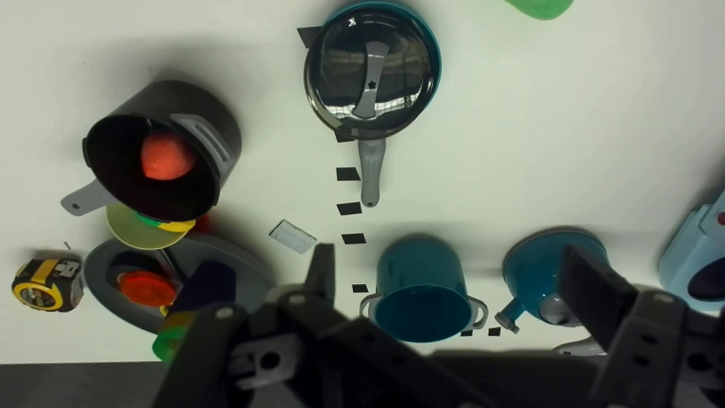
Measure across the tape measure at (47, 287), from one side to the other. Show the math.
Actual size ≈ 7.5 cm
Edge pixels: (45, 258), (49, 311)
Size in pixels = √((49 − 45)² + (311 − 258)²) = 53 px
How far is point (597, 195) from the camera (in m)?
0.47
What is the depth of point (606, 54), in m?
0.37
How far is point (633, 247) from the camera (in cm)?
51.8
